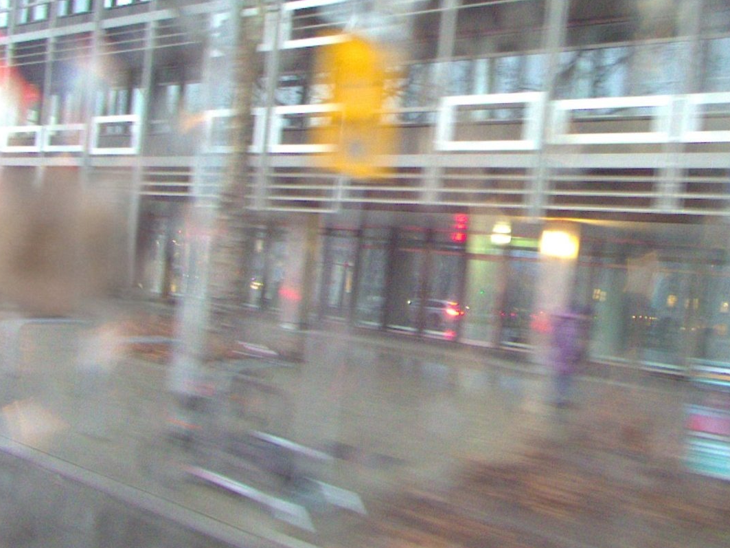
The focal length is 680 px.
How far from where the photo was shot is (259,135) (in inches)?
179

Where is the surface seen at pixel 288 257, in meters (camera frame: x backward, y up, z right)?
(-18.94, 0.41, -2.05)

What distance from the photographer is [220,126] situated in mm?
6582

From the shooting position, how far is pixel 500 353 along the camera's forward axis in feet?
55.8

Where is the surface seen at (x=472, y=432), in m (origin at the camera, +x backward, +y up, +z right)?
(-7.80, -1.80, 1.28)

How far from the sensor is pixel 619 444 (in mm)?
7287

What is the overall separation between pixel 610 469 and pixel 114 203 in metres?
21.5

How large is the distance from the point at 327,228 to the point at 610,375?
33.4ft

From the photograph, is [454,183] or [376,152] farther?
[454,183]

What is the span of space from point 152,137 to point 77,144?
421 centimetres

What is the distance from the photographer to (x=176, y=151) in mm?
21382

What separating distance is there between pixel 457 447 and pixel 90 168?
60.2ft

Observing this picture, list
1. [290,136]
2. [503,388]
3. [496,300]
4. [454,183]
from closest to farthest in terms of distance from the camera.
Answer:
[290,136] < [503,388] < [454,183] < [496,300]

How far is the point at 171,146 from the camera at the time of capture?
2157 centimetres

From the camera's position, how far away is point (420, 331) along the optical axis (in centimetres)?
1948

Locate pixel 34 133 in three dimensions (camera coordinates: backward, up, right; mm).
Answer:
(-24020, 4382, -10709)

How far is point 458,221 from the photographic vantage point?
54.8ft

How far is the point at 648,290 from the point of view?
622 inches

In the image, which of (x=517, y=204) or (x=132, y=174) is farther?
(x=132, y=174)

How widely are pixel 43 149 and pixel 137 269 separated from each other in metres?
4.70

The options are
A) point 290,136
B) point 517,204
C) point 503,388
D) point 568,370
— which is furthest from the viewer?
point 517,204

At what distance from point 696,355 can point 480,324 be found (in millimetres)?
6324

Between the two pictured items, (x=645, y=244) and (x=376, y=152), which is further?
(x=645, y=244)
